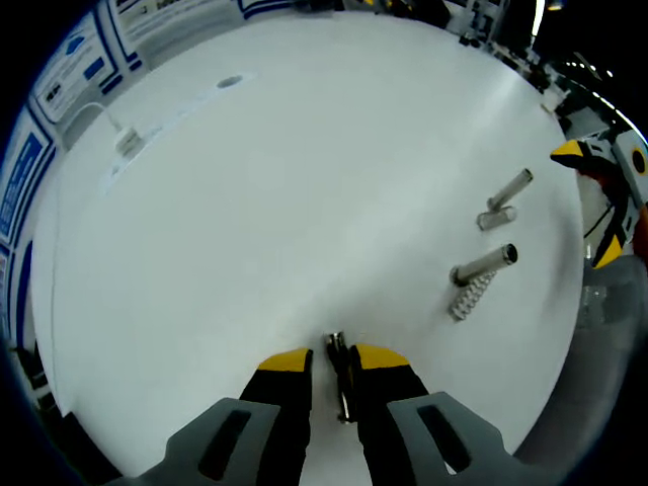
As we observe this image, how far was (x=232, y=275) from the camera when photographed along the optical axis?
13.4cm

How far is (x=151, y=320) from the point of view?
0.119 meters

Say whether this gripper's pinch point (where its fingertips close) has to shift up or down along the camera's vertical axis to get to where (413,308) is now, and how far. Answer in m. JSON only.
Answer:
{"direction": "up", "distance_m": 0.019}

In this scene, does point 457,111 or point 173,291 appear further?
point 457,111

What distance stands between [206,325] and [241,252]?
0.187 feet

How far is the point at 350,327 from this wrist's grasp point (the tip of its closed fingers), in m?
0.018

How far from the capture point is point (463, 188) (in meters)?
0.165

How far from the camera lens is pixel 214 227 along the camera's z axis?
14.5cm

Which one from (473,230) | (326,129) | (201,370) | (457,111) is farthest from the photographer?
(457,111)

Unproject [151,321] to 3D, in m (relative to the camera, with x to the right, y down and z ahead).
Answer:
(-0.137, 0.058, 0.118)

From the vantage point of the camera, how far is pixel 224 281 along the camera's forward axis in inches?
5.21

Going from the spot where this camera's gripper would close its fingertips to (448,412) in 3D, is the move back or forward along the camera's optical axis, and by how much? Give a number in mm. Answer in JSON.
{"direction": "back", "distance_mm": 70}

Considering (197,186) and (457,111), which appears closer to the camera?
(197,186)

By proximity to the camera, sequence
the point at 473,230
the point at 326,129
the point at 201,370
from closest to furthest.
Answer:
the point at 201,370 → the point at 473,230 → the point at 326,129

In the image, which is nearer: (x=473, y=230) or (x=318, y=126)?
(x=473, y=230)

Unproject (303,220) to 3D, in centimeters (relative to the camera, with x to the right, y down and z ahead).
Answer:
(-1.7, -1.9, 14.9)

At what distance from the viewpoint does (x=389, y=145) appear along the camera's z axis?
0.580ft

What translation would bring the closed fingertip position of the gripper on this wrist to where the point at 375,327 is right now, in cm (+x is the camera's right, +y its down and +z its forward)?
(2.6, -0.9, 1.0)

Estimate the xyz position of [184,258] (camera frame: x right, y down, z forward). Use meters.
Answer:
(-0.107, 0.008, 0.136)

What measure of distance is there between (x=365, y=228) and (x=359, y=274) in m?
0.033

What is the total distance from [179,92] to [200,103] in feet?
0.360

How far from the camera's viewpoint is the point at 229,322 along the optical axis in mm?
124

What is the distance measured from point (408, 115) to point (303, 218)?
0.572ft

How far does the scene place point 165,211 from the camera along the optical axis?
0.150 m

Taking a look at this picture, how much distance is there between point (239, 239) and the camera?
5.62 inches

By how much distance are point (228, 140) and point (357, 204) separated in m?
0.143

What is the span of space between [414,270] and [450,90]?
32.4cm
